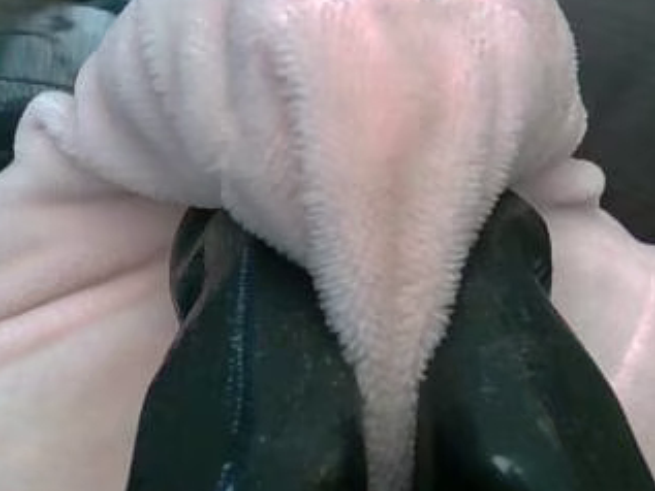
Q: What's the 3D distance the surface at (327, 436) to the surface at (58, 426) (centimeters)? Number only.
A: 7.1
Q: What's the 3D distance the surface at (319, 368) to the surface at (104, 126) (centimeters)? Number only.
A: 5.5
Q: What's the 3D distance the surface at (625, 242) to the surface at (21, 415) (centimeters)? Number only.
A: 9.2
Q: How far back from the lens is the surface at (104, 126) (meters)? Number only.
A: 0.102
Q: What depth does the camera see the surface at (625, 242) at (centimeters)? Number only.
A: 13.0
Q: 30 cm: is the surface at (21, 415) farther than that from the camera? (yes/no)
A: No
